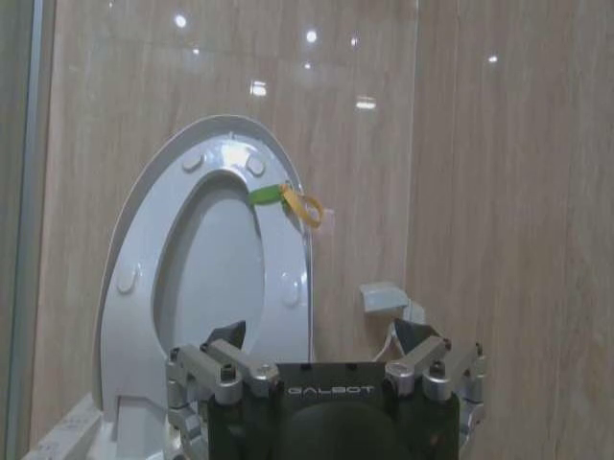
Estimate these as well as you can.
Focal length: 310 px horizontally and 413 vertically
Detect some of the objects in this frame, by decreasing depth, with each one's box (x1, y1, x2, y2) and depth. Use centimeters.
white toilet: [74, 116, 312, 459], 62.9 cm
green and yellow strap: [248, 184, 323, 228], 59.3 cm

